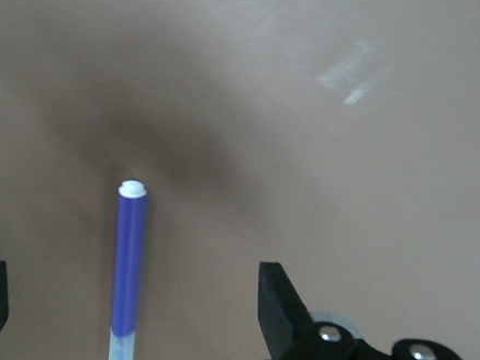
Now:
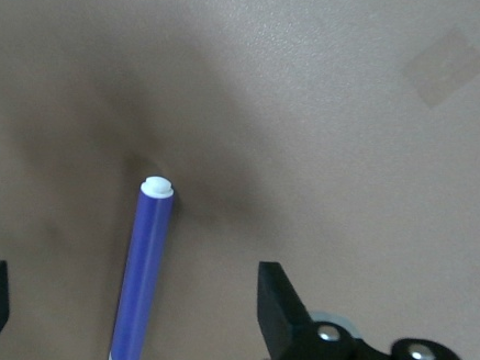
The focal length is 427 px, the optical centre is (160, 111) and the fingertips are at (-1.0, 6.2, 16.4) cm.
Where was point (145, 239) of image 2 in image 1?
[126, 234]
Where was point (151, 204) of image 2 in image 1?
[127, 203]
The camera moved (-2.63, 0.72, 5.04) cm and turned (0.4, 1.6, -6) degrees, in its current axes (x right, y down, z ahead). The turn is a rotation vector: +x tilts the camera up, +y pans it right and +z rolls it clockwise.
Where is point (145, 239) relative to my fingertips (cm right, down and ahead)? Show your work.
Match in image 1: (126, 234)
Lens distortion: small
Corrected for the turn = (126, 234) rotated by (-0.4, -1.6, 6) degrees = (101, 233)
Shift in x = 101 − 145 = -44 px
Pixels from centre = 101 − 160 = -59 px
Depth = (focal length × move right − pixels from centre × move ahead) / shift = (427 × (-2.63) − (-59) × 5.04) / (-44) = (-1123.01 − (-297.36)) / (-44) = -825.65 / (-44) = 18.8 cm
Right of the camera = (x − centre x) × depth / focal length = (145 − 160) × 18.8 / 427 = -0.7 cm
Down from the camera = (y − centre y) × depth / focal length = (239 − 111) × 18.8 / 427 = 5.6 cm
Offset = (right, down, depth) − fingertips = (-0.7, 5.6, 18.8) − (-1.0, 6.2, 16.4) = (0.3, -0.6, 2.4) cm
Between the fingers? no
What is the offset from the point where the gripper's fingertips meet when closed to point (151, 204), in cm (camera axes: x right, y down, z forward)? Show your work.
Match in image 1: (127, 203)
Lens distortion: small
Corrected for the turn = (127, 203) rotated by (-0.4, -1.6, 6) degrees = (105, 202)
Shift in x = 105 − 151 = -46 px
Pixels from centre = 105 − 160 = -55 px
Depth = (focal length × move right − pixels from centre × move ahead) / shift = (427 × (-2.63) − (-55) × 5.04) / (-46) = (-1123.01 − (-277.2)) / (-46) = -845.81 / (-46) = 18.4 cm
Right of the camera = (x − centre x) × depth / focal length = (151 − 160) × 18.4 / 427 = -0.4 cm
Down from the camera = (y − centre y) × depth / focal length = (204 − 111) × 18.4 / 427 = 4.0 cm
Offset = (right, down, depth) − fingertips = (-0.4, 4.0, 18.4) − (-1.0, 6.2, 16.4) = (0.6, -2.2, 2.0) cm
Between the fingers? no
